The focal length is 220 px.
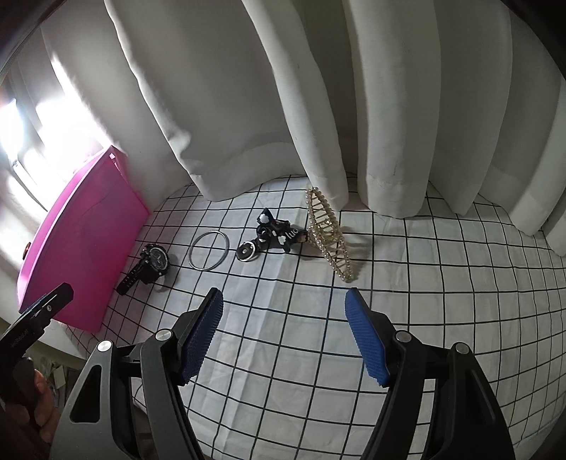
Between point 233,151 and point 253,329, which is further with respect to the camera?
point 233,151

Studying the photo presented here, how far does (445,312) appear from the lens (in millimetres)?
193

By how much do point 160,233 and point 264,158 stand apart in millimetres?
246

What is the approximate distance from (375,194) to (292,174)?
0.558 ft

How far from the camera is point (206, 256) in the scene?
0.321 meters

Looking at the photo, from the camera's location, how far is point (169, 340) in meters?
0.069

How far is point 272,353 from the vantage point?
221 millimetres

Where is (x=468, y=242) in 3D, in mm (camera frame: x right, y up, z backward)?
(262, -2, -227)

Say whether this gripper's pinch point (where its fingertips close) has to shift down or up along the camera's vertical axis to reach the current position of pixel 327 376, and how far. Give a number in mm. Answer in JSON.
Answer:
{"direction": "down", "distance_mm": 106}

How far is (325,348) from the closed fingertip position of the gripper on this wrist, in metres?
0.123

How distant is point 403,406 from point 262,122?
1.139ft

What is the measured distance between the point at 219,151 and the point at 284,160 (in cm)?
11.0

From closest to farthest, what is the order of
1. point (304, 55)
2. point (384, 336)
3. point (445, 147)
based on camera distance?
point (384, 336), point (304, 55), point (445, 147)

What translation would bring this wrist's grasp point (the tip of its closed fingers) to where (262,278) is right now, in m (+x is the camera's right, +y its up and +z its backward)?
(-0.029, -0.012, -0.148)

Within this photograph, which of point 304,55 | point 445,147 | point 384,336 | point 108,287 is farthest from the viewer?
point 108,287

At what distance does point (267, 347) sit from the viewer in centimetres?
22.6

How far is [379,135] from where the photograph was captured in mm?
194

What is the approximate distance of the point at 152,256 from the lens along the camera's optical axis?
29.3 centimetres

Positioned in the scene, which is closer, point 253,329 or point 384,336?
point 384,336

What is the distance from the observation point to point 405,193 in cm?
23.9

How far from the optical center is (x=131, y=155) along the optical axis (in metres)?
0.313

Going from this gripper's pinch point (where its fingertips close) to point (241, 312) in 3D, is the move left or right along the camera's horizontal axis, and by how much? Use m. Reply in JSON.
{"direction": "left", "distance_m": 0.054}

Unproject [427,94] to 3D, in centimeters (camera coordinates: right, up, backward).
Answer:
(14.0, 14.3, -14.1)

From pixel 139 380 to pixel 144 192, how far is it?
0.364 metres

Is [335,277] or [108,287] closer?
[335,277]

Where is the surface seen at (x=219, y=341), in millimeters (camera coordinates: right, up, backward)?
(-81, -124, -242)

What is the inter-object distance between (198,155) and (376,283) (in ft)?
1.033
